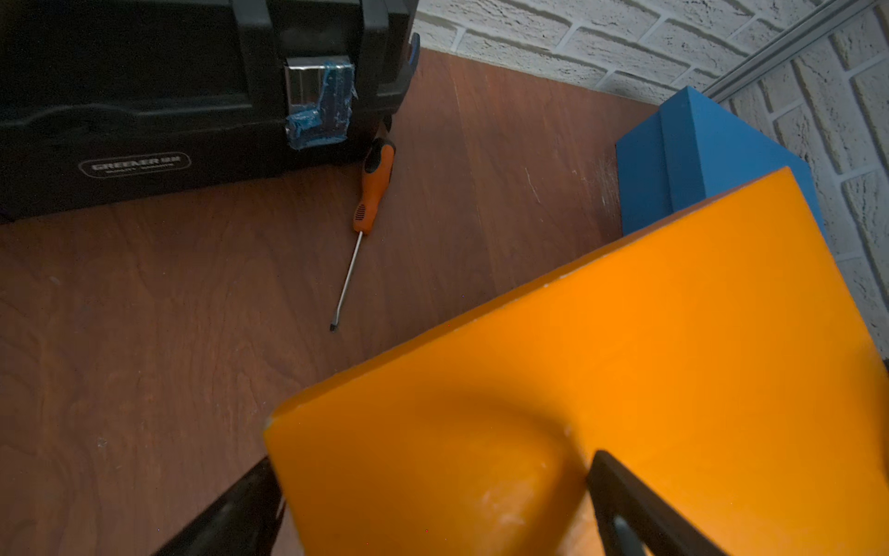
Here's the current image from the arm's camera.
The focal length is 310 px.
from the camera's view, the black toolbox at 155,97 is, relative to the orange-handled screwdriver at 381,157, on the left.
The depth of the orange-handled screwdriver at 381,157 relative to the black toolbox at 155,97, from the camera's perspective: farther.
